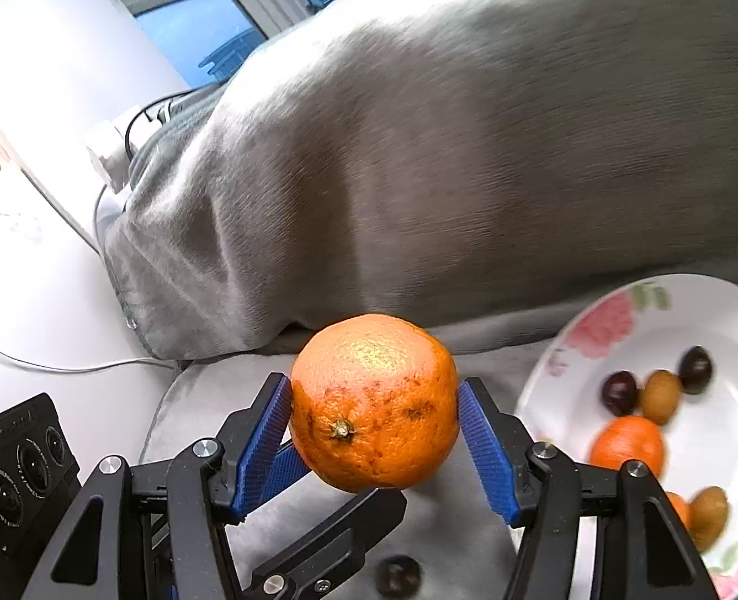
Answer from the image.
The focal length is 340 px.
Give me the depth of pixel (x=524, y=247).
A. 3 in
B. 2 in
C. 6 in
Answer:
C
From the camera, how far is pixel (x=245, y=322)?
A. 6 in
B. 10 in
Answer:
B
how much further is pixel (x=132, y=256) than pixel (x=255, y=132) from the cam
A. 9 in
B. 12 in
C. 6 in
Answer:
C
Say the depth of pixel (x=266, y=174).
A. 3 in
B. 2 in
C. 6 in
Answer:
C
